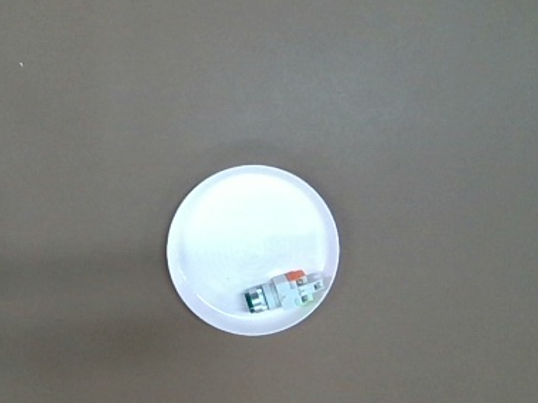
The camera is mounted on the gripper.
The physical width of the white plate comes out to 18.5 cm.
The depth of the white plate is 60.3 cm.
